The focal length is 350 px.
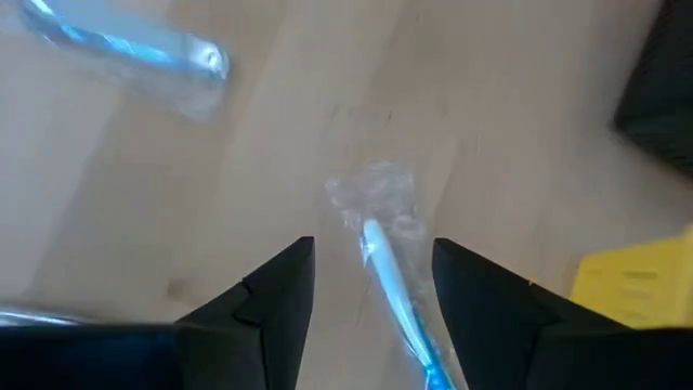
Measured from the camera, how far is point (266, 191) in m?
0.147

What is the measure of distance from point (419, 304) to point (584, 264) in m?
0.077

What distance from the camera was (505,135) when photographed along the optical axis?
16.5 centimetres

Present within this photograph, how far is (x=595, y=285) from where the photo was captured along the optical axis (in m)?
0.141

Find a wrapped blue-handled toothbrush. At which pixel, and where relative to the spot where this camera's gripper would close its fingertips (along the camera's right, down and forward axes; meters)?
(392, 286), offset (0.010, 0.021, 0.040)

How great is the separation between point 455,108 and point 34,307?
18.9cm

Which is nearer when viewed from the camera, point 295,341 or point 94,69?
point 295,341

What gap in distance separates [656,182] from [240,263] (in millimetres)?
202

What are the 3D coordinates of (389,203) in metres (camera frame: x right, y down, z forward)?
(0.019, 0.004, 0.153)

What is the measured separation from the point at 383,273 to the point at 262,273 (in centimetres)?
8.1

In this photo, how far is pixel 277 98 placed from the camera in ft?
0.499

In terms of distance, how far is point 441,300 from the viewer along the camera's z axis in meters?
0.099

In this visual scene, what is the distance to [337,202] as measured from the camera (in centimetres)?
15.0

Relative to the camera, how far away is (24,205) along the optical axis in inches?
5.27

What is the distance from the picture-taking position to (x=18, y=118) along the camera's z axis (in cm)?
13.7

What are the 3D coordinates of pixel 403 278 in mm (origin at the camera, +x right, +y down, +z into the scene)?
(25, 36, 150)

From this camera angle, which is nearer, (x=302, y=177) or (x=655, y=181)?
(x=302, y=177)

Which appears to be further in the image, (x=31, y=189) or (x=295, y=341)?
(x=31, y=189)
